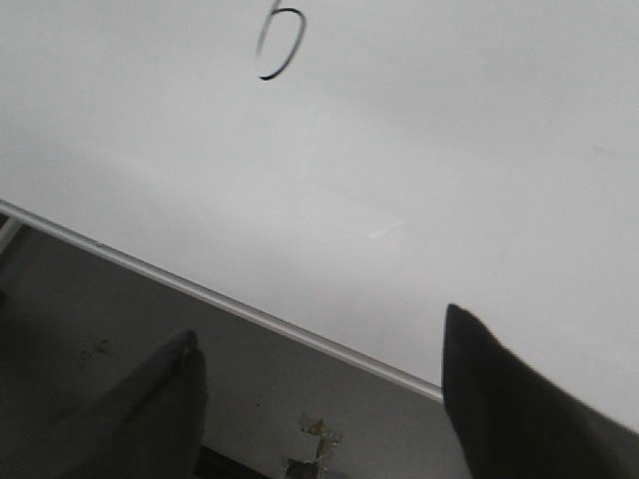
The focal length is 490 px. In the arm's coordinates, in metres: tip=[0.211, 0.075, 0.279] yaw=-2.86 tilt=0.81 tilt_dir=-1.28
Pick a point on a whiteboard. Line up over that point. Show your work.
Whiteboard: pixel (435, 154)
Where the gripper would land: (335, 456)
Offset right in the picture ~ 0.073 m
Offset up in the picture ~ 0.162 m
Picture right, in the arm's axes = (cos(yaw), sin(yaw)) = (cos(-2.86), sin(-2.86)) = (-0.961, -0.278)
Picture up, in the arm's axes = (-sin(yaw), cos(yaw)) = (0.278, -0.961)
Move = offset right * picture right + offset up * picture up = 0.073 * (-0.961, -0.278) + 0.162 * (0.278, -0.961) = (-0.025, -0.176) m
Goal = tip + move = (0.211, 0.075) + (-0.025, -0.176) = (0.186, -0.101) m
Length of the move = sqrt((-0.025)**2 + (-0.176)**2) = 0.178 m
Lined up already (within 0.02 m)? 0.178 >= 0.02, so no
